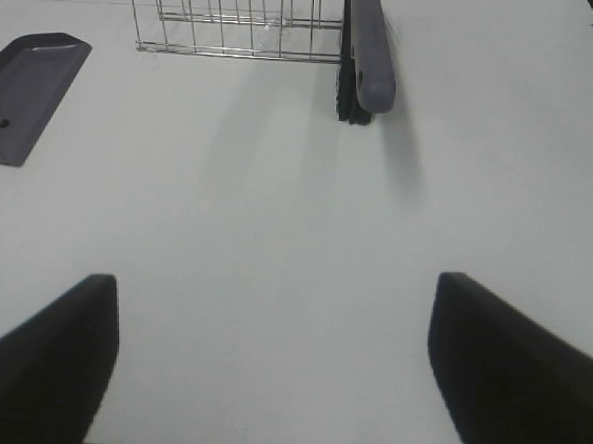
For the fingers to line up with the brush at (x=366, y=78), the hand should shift 73 mm to the right.
